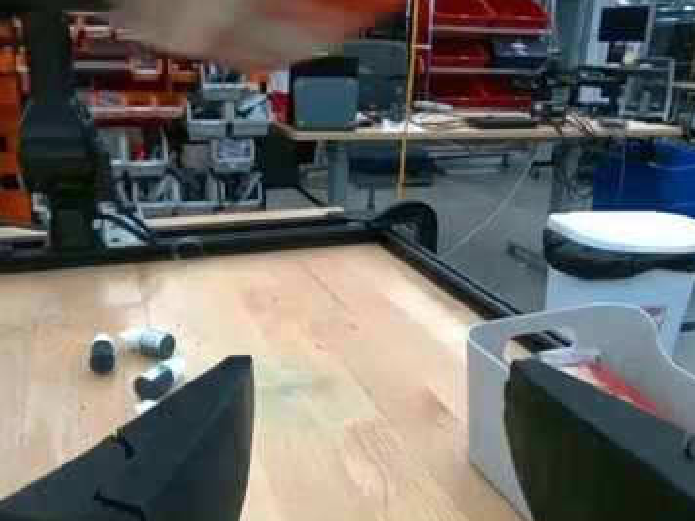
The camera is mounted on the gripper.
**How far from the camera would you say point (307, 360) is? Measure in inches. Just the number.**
19.7

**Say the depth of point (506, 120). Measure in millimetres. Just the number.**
2630

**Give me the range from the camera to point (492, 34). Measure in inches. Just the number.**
156.8

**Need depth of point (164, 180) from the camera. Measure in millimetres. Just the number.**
2251

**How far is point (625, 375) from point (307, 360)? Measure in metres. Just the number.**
0.227

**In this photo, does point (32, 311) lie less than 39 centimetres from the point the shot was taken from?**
Nope

